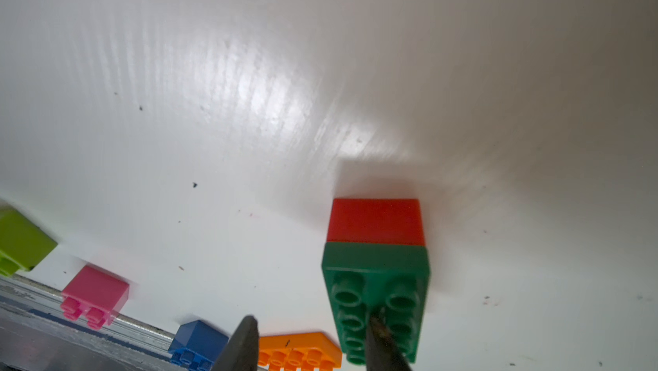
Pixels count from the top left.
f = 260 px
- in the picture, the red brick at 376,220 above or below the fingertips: above
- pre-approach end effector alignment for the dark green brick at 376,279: right by 20 mm, up by 28 mm
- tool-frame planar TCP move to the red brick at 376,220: right by 23 mm, up by 36 mm
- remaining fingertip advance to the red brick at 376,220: 15 mm
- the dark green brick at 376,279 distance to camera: 80 mm
